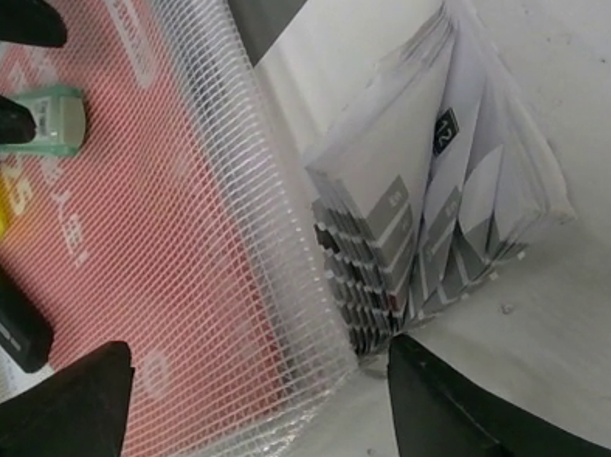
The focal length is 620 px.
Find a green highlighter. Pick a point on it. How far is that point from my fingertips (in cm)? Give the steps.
Where the fingertips would meet: at (259, 351), depth ≈ 14.9 cm
Green highlighter: at (55, 106), depth ≈ 23.6 cm
Ahead = object depth − fingertip depth = 23.6 − 14.9 = 8.7 cm
Right of the fingertips ≈ -8.2 cm
Down from the fingertips ≈ -8.4 cm
Distance = √(ahead² + right² + down²) = √(8.7² + (-8.2)² + (-8.4)²) = 14.6 cm
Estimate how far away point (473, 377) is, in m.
0.167
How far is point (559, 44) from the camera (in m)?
0.146
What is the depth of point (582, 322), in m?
0.148
